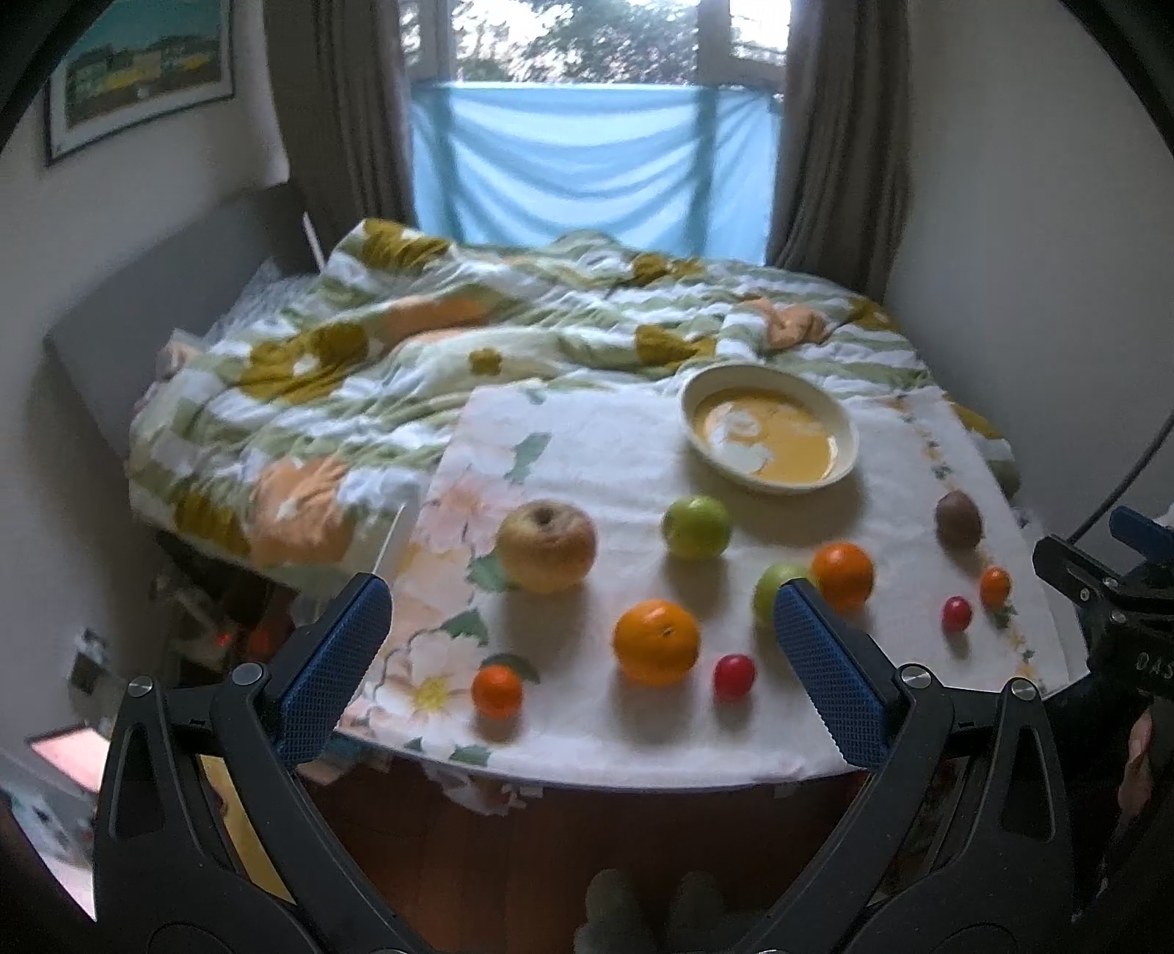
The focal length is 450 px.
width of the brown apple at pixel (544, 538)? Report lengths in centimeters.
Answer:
7 centimeters, roughly.
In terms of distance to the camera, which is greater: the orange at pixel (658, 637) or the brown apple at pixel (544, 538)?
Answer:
The brown apple.
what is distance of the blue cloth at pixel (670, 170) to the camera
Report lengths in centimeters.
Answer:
Approximately 135 centimeters.
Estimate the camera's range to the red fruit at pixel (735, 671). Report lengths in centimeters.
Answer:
Roughly 26 centimeters.
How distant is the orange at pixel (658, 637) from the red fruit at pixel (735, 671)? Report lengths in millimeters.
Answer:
It comes to 61 millimeters.
